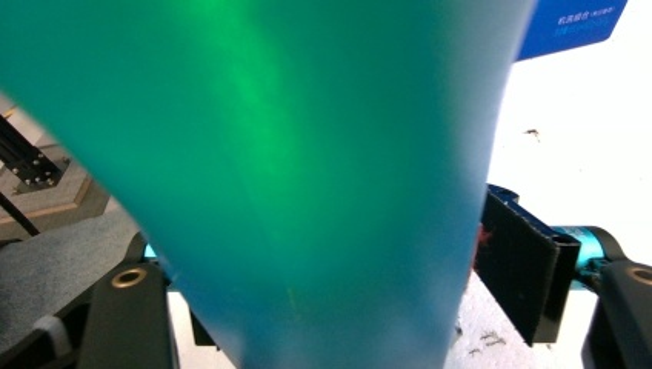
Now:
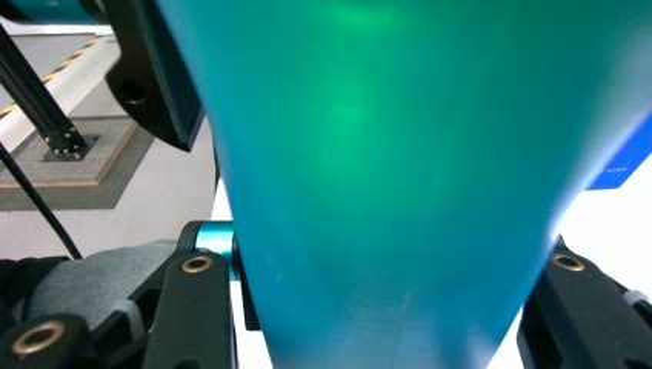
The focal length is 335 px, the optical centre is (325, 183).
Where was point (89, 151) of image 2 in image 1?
[63, 175]
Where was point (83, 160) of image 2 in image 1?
[58, 185]
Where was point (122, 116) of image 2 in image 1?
hidden
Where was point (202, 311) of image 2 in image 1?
on the gripper
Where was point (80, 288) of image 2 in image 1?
[31, 259]
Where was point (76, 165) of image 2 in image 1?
[50, 191]
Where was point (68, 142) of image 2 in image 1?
[38, 169]
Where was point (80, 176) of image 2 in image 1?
[57, 201]
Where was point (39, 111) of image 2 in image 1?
[1, 142]
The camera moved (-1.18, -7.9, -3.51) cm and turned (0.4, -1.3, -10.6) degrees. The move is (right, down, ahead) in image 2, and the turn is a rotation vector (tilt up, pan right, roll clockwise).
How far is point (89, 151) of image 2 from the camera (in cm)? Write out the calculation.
Match in image 1: (63, 175)
Lens distortion: small
Corrected for the turn = (63, 175) rotated by (-0.4, 1.3, 10.6) degrees = (81, 131)
Parallax in y = 131 − 151 = -20 px
Pixels from centre = 131 − 183 = -52 px
Depth = (focal length × move down − pixels from centre × move ahead) ÷ parallax = (335 × (-7.9) − (-52) × (-3.51)) ÷ (-20) = (-2646.5 − 182.52) ÷ (-20) = -2829.02 ÷ (-20) = 141.5 cm
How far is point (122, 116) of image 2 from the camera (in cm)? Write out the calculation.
Match in image 1: hidden, so can't triangulate
Depth ≈ 158.7 cm
